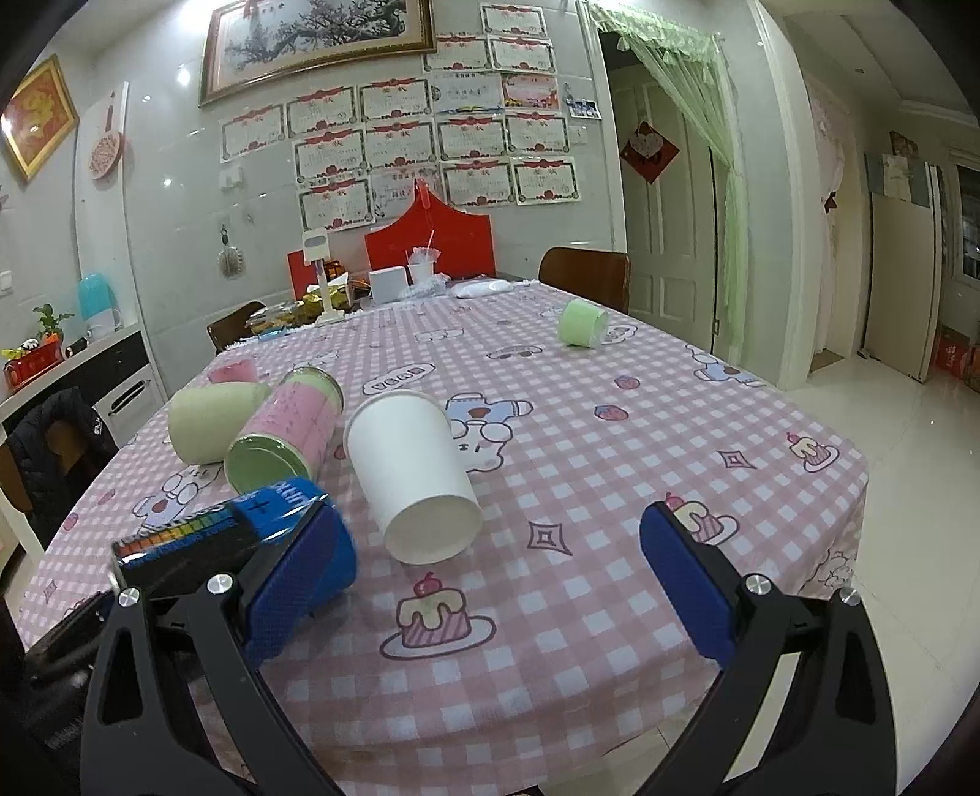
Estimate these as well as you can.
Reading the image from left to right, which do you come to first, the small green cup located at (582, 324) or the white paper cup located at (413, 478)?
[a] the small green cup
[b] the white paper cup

[b]

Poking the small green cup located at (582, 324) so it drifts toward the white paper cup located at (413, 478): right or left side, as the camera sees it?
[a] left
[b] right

[b]

